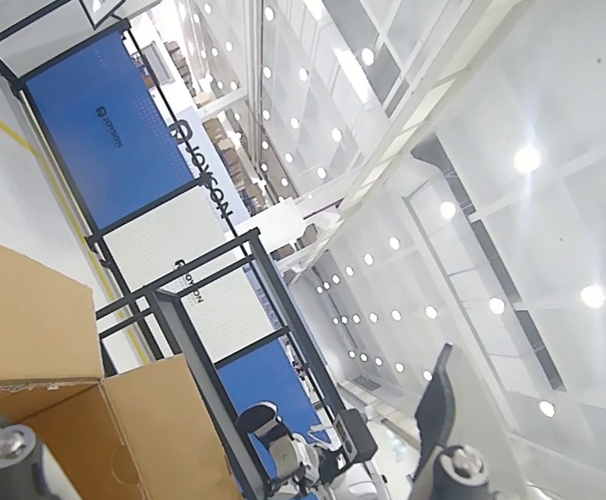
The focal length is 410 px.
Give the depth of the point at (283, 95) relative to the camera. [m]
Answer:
About 7.013 m
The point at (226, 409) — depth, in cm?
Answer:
About 131.6 cm
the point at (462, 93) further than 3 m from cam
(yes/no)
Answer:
Yes
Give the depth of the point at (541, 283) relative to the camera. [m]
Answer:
About 5.821 m
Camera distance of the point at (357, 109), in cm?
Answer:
About 669.7 cm
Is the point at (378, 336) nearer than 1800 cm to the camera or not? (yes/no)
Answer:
Yes
